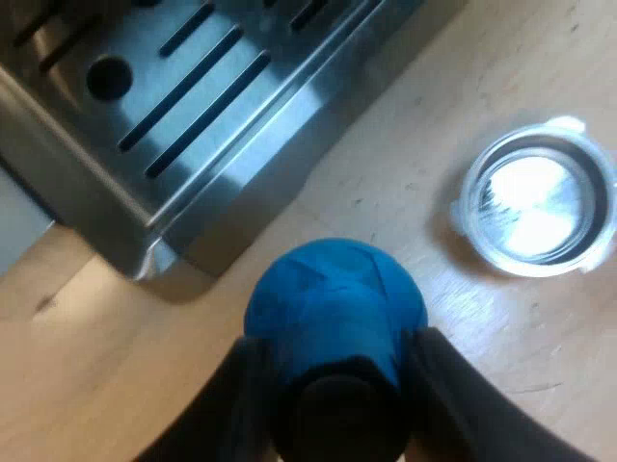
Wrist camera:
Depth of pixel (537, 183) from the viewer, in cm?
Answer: 25.7 centimetres
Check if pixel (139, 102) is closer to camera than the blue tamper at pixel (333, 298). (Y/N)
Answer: N
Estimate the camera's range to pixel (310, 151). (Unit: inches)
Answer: 9.7 inches
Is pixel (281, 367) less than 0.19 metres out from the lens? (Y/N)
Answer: Y
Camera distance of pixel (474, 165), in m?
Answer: 0.251 metres
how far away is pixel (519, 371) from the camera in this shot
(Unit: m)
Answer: 0.260 metres
